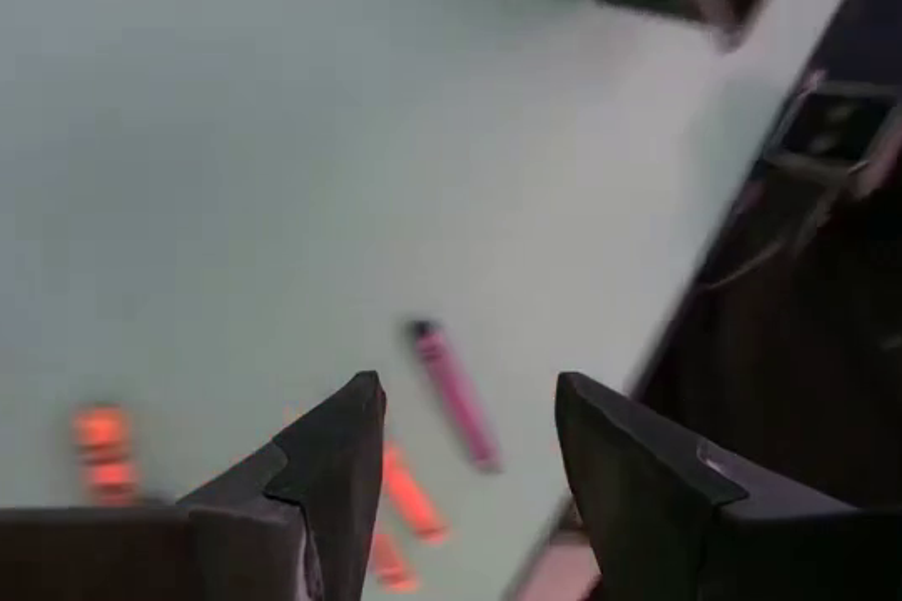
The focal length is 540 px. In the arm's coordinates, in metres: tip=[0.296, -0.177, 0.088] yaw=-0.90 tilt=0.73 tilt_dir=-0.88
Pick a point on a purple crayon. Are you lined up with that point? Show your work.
Purple crayon: pixel (455, 389)
Spot straight below the gripper: (292, 311)
Offset right in the picture ≈ 0.067 m
Offset up in the picture ≈ -0.049 m
Picture right, in the arm's axes = (cos(yaw), sin(yaw)) = (cos(-0.90), sin(-0.90)) = (0.622, -0.783)
Picture up, in the arm's axes = (-sin(yaw), cos(yaw)) = (0.783, 0.622)
Move = offset right × picture right + offset up × picture up = 0.067 × (0.622, -0.783) + (-0.049) × (0.783, 0.622) = (0.003, -0.083) m
Target = tip + move = (0.296, -0.177) + (0.003, -0.083) = (0.299, -0.260) m
Distance to move = √(0.003² + (-0.083)²) = 0.083 m
Lined up (within 0.02 m)? 0.083 ≥ 0.02, so no
